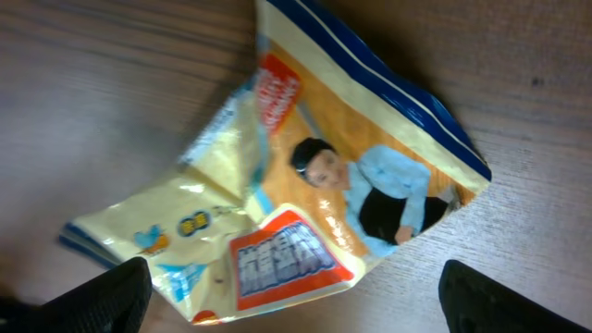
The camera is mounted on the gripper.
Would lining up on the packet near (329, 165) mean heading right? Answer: Yes
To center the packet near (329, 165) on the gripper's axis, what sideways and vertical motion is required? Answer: Right 1.4 cm, up 2.4 cm
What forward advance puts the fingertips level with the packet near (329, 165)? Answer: 3.1 cm
